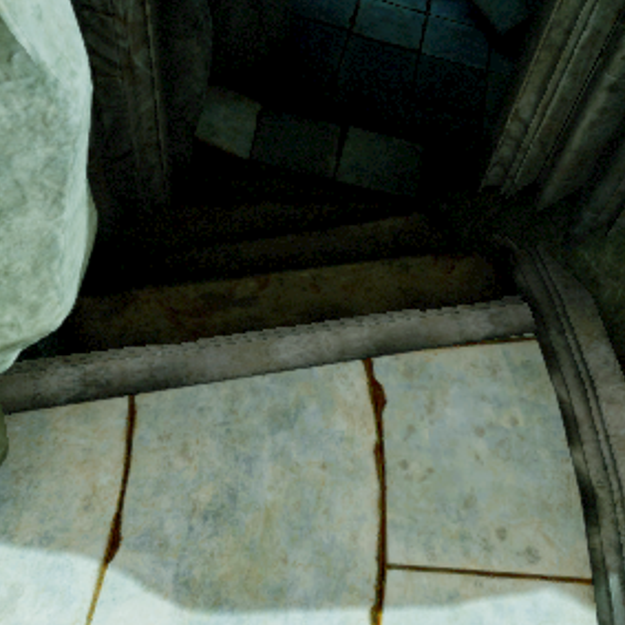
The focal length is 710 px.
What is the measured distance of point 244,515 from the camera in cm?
397

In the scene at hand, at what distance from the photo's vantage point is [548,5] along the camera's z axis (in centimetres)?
419

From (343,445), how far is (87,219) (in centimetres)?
203

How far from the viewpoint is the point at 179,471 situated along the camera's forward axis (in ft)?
13.4

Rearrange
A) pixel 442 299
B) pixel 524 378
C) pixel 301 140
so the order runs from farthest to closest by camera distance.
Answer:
1. pixel 301 140
2. pixel 442 299
3. pixel 524 378

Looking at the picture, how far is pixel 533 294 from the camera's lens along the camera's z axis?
494 cm

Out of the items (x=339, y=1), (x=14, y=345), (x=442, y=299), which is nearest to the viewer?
(x=14, y=345)

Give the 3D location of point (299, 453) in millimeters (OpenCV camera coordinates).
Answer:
(-51, 842, 4197)

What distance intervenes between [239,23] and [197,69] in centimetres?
193

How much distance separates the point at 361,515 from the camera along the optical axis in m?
4.01

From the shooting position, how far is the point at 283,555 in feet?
12.7

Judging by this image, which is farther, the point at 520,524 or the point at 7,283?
the point at 520,524

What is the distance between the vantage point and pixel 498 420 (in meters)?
4.42

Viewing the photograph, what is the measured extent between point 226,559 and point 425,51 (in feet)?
20.6

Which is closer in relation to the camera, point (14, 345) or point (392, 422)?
point (14, 345)

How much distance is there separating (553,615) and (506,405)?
1.32m

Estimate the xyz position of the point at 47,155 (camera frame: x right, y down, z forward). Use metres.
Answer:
(-0.80, -0.48, 2.36)

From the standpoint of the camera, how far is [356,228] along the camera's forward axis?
5.59 meters

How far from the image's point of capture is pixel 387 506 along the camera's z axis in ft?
13.3

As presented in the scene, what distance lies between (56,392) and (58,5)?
257 centimetres

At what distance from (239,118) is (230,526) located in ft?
13.7

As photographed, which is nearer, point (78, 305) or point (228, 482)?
point (228, 482)

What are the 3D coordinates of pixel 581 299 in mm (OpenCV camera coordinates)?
(1936, -90, 4814)
